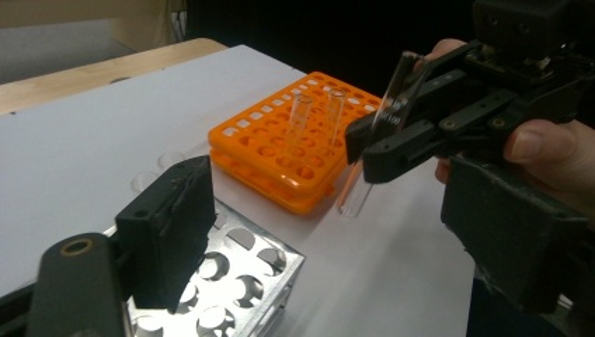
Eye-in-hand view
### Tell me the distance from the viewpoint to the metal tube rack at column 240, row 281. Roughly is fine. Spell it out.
seven inches

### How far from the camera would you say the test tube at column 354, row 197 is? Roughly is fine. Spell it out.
seven inches

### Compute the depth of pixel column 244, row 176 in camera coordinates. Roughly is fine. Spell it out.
twelve inches

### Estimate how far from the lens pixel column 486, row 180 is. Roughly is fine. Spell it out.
three inches

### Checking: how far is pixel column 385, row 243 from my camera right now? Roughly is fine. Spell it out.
twelve inches

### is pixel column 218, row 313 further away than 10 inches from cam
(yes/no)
no

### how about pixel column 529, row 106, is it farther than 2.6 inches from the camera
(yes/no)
yes

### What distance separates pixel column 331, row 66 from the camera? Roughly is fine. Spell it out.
forty-seven inches

